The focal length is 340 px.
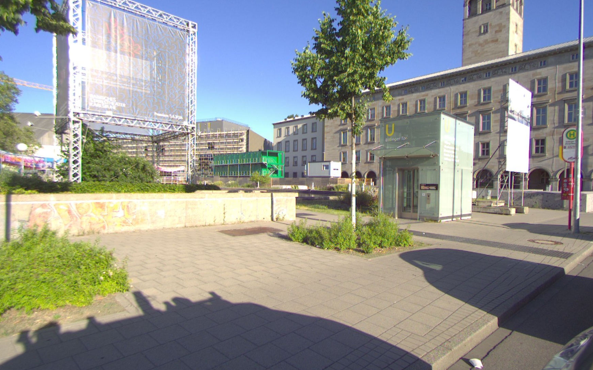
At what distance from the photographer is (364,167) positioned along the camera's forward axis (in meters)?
70.5

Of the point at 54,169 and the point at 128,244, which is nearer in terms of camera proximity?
the point at 128,244

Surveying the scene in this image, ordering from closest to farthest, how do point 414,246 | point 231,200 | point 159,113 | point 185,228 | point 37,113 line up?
point 414,246 < point 185,228 < point 231,200 < point 37,113 < point 159,113

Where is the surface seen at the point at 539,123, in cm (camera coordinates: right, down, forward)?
(3425, -829, 4828)

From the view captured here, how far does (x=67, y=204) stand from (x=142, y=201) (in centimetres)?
162

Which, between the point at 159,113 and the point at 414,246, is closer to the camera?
the point at 414,246

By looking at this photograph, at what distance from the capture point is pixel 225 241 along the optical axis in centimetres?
748

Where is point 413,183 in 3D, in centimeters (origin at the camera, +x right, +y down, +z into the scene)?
(500, -4, 1454)

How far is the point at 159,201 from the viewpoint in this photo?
29.2 ft

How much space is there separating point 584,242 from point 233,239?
8.95 m

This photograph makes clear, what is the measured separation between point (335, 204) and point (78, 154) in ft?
41.5

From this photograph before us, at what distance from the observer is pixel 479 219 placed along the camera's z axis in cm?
1423

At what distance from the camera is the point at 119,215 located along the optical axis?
8.27 m

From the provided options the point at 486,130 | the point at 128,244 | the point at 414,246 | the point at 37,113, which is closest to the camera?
the point at 128,244

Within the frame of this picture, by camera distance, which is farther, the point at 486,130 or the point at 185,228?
the point at 486,130

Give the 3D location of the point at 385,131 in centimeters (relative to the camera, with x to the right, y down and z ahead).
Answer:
(396, -230, 1520)

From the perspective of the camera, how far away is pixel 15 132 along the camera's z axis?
198 feet

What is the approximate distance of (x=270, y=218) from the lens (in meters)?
11.4

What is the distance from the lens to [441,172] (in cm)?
1327

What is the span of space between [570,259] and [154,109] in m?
15.3

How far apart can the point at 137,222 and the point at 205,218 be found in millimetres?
1869

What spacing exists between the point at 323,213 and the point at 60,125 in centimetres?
1370

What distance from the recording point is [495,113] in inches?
2067
